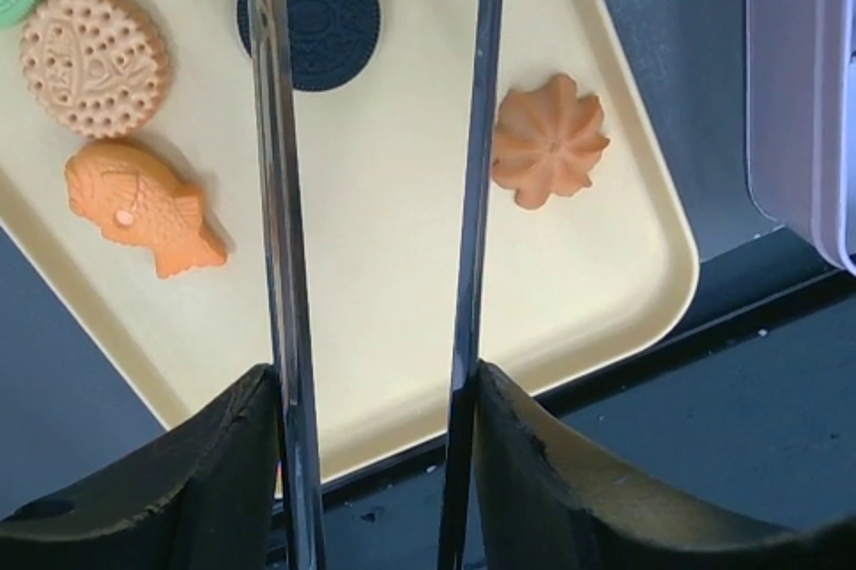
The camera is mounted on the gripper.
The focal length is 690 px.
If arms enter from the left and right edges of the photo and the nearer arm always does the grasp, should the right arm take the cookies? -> No
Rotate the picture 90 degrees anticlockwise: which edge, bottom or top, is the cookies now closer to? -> Bottom
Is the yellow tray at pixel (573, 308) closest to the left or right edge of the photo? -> Right
